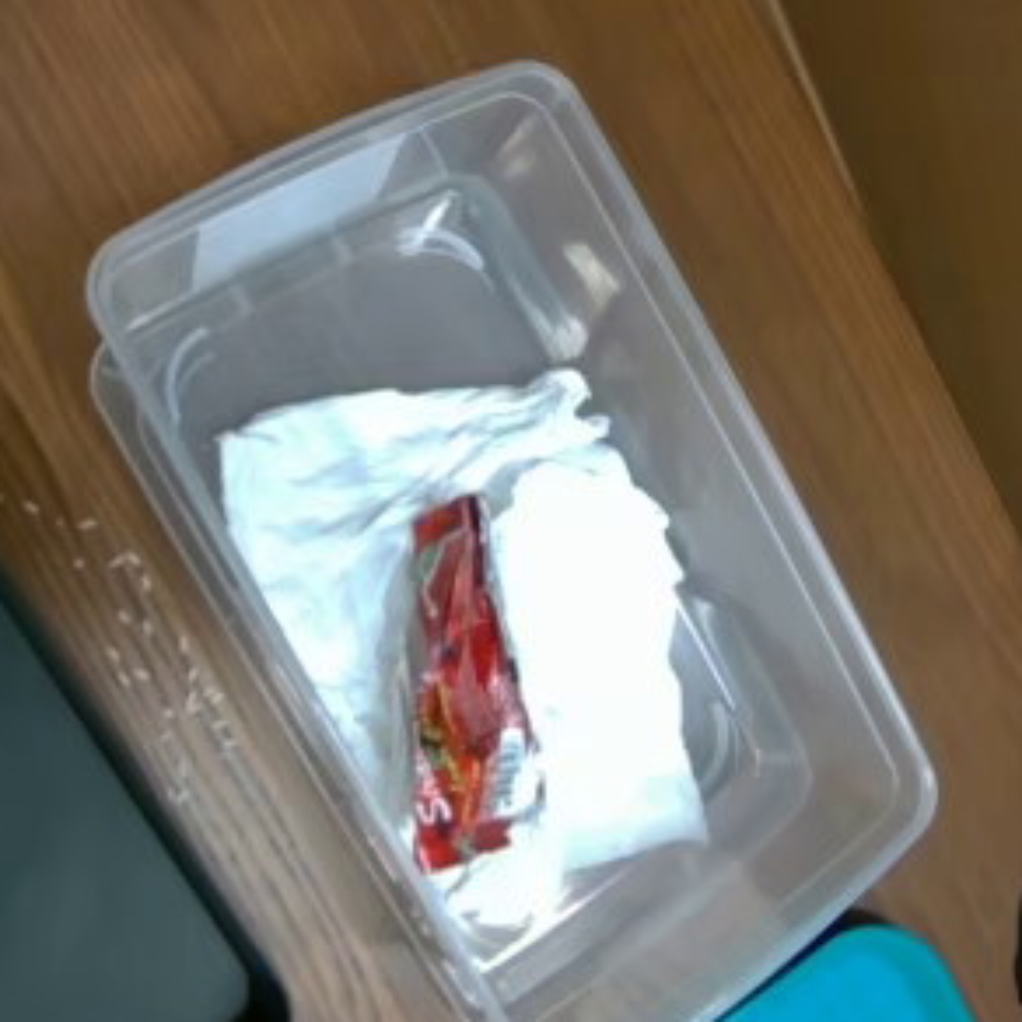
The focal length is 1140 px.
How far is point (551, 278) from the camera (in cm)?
48.0
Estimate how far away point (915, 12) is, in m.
0.507
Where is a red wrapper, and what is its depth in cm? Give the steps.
Pixel: (474, 740)
Opposite edges: (477, 498), (477, 855)
Size in the image = 855 - 498 = 357 px
Actual size ≈ 13.0 cm
Depth = focal length × actual size / size in the image = 1140 × 13.0 / 357 = 41.5 cm
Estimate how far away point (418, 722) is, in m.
0.408
